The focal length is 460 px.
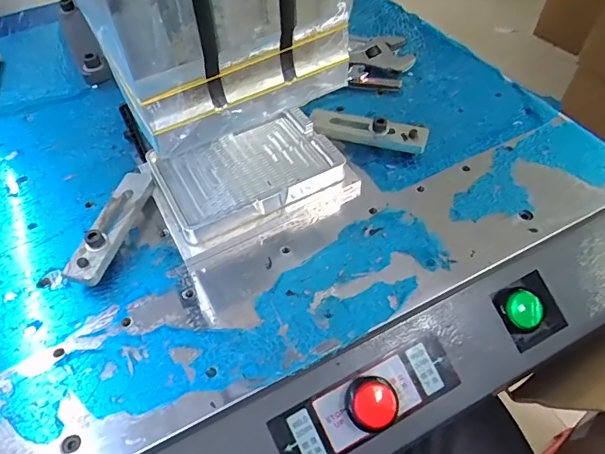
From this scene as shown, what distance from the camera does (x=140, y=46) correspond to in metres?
0.273

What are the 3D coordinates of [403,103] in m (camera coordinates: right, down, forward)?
(0.124, -0.154, 0.573)

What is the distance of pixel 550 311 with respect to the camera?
0.449 m

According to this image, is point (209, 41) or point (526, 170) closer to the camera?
point (209, 41)

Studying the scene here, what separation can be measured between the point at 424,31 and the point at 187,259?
0.484m

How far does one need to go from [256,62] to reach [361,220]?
0.193 meters

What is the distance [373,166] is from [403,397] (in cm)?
24.2

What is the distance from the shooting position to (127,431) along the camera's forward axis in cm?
34.2

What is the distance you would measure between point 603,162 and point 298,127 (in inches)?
12.59

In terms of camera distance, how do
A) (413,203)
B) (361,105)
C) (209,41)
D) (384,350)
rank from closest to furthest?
(209,41), (384,350), (413,203), (361,105)

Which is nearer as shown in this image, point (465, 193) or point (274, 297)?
point (274, 297)

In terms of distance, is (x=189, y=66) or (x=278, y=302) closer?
(x=189, y=66)

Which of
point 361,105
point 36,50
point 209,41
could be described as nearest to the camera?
point 209,41

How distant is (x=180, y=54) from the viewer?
293 millimetres

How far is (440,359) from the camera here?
0.411m

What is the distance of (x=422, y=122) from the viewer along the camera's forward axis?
550 millimetres

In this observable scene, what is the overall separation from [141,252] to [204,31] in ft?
0.770

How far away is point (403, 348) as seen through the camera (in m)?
0.408

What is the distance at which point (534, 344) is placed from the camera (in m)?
0.437

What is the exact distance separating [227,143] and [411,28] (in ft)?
1.190

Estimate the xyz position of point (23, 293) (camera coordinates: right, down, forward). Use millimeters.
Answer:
(-262, 63, 415)

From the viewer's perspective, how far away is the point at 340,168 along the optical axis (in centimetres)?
47.3

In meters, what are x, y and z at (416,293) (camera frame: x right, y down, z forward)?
(0.100, 0.058, 0.407)
